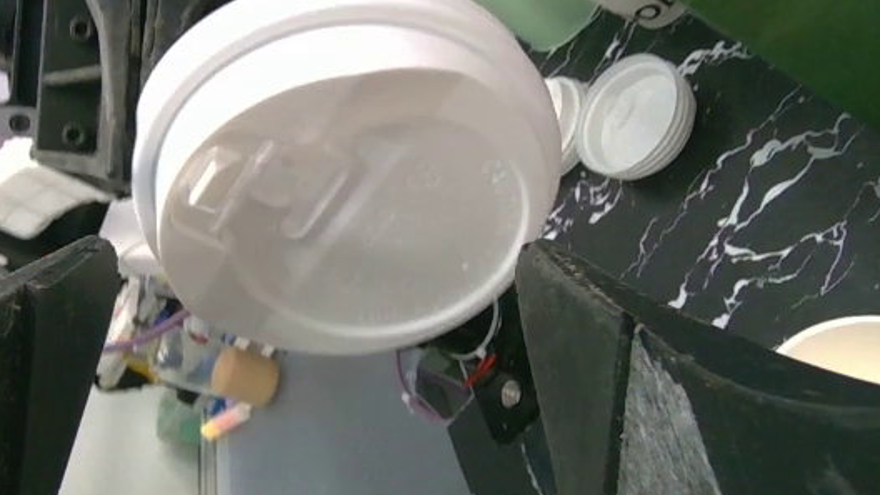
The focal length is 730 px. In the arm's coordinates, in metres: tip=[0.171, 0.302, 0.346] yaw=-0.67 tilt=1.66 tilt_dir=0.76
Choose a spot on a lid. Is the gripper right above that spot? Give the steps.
Lid: pixel (342, 179)
Going straight down, the gripper lands at: (311, 252)
Error right in the image: about 0.021 m
Error up in the image: about -0.001 m
Image right, in the arm's axes = (cos(yaw), sin(yaw)) = (cos(-0.67), sin(-0.67)) = (0.784, -0.621)
Image up, in the arm's axes = (-sin(yaw), cos(yaw)) = (0.621, 0.784)
Move = error right * image right + error up * image up = 0.021 * (0.784, -0.621) + (-0.001) * (0.621, 0.784) = (0.016, -0.014) m
Target = tip + move = (0.171, 0.302) + (0.016, -0.014) = (0.187, 0.288) m
Distance to move = sqrt(0.016^2 + (-0.014)^2) = 0.021 m
Lined up (within 0.02 m)? 0.021 >= 0.02, so no
